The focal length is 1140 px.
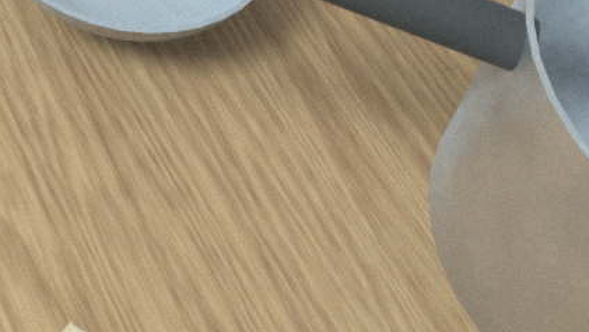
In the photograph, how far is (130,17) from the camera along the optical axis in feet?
1.695

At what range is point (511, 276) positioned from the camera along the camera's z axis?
439 mm

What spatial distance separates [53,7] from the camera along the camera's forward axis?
0.468 m

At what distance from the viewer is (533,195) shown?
1.352 ft
